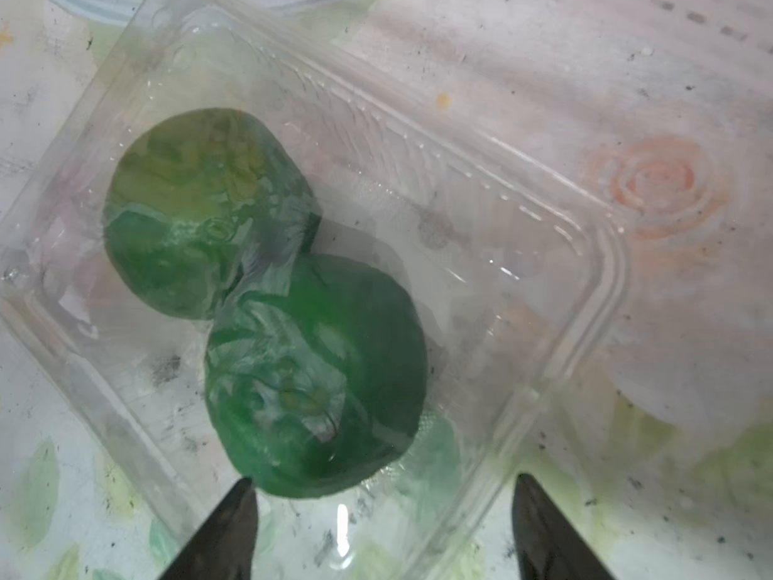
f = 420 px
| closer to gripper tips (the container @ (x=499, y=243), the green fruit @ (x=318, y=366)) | the green fruit |
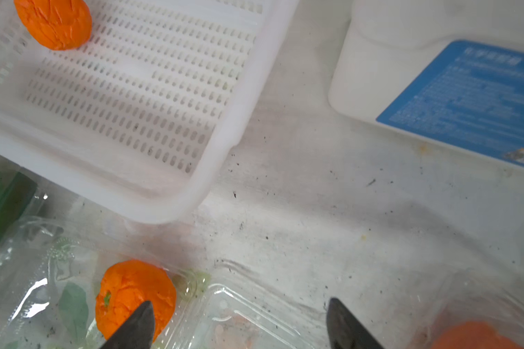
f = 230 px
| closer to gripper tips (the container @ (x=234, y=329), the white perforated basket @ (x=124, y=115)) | the container |
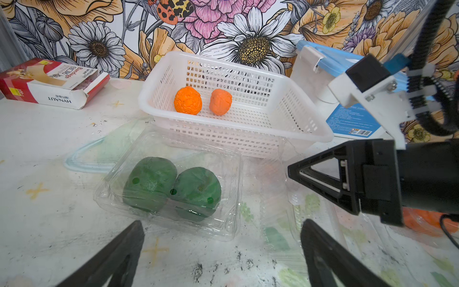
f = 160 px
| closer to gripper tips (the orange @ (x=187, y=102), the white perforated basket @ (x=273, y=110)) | the orange |
